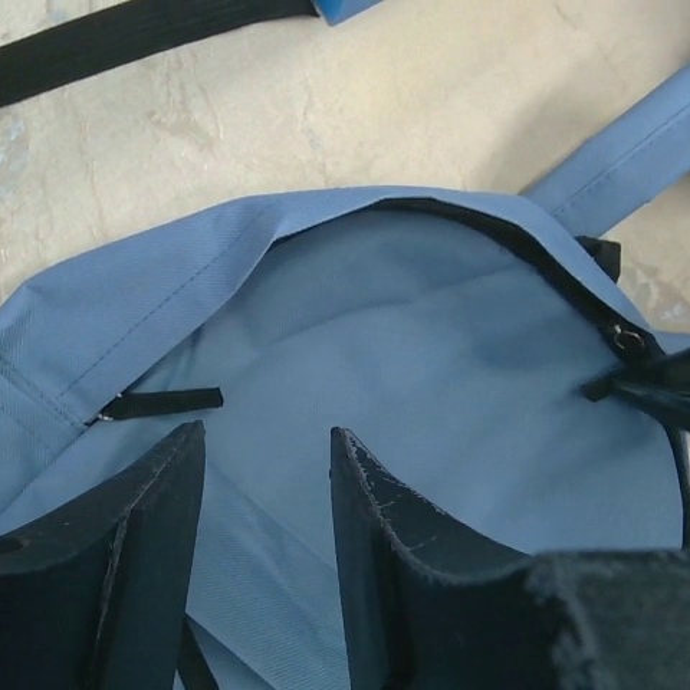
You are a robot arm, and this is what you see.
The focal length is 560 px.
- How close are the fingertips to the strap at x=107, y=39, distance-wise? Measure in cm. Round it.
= 23
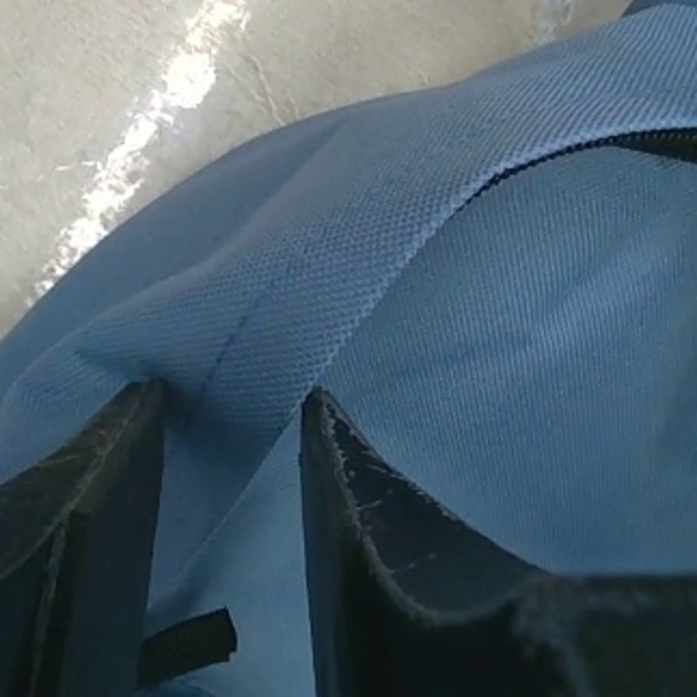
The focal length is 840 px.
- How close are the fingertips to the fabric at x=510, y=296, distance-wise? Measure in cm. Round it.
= 7
